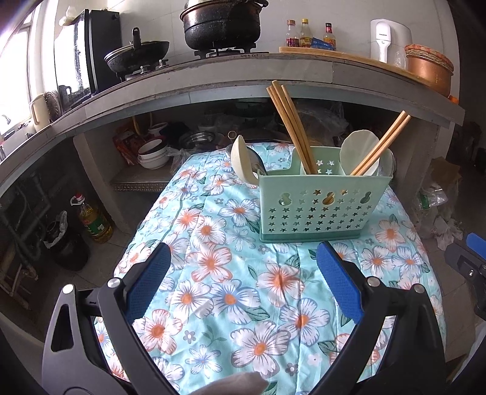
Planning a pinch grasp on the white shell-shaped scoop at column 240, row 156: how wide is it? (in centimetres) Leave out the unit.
2.2

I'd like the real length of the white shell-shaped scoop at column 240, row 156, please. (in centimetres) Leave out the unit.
5.1

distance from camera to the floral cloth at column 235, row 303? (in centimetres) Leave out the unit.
21.2

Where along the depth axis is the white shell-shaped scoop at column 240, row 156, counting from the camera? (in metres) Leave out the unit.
0.201

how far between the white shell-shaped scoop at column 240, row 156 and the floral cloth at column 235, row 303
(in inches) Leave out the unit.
7.2

